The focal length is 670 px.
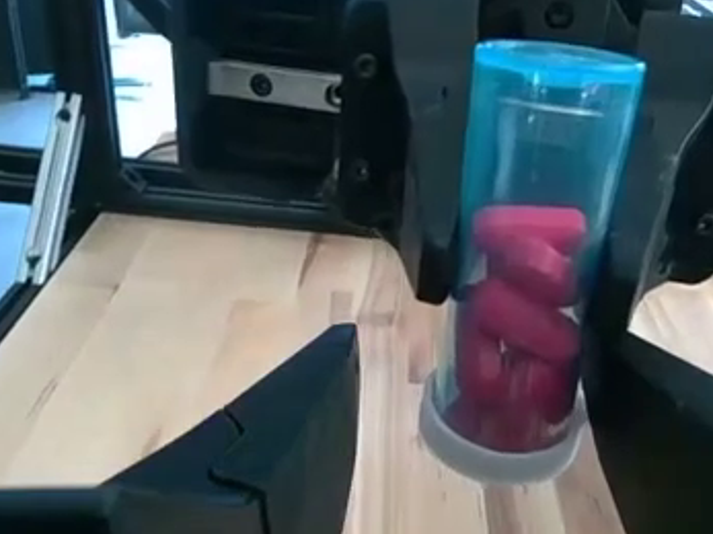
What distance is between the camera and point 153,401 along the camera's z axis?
0.429m

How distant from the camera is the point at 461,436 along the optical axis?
0.110 m

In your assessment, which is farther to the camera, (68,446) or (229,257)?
(229,257)

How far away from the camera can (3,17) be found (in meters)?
2.724

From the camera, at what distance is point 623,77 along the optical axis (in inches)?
3.31

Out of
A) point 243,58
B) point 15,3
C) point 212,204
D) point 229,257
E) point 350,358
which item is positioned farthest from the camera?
point 15,3

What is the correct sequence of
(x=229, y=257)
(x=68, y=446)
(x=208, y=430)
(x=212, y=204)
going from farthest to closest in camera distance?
(x=212, y=204) > (x=229, y=257) > (x=68, y=446) > (x=208, y=430)

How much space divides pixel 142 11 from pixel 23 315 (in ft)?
0.777

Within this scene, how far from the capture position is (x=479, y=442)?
0.108 meters

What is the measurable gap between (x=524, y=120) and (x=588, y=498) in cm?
35.6

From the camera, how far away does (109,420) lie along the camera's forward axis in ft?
1.362

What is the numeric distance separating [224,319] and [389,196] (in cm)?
35.3

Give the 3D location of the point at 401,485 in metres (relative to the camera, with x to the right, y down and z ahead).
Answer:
(0.027, 0.125, 0.387)

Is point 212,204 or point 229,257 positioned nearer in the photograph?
point 229,257

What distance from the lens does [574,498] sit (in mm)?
386

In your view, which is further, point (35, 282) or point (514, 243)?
point (35, 282)

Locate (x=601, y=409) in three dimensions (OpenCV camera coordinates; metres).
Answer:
(0.036, 0.021, 0.095)

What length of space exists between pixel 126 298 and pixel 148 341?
0.054m

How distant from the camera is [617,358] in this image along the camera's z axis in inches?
3.50

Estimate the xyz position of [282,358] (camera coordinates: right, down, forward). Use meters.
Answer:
(-0.049, 0.062, 0.468)

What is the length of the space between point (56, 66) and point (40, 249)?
144mm

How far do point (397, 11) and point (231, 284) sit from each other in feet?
1.348

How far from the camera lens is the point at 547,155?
88 mm
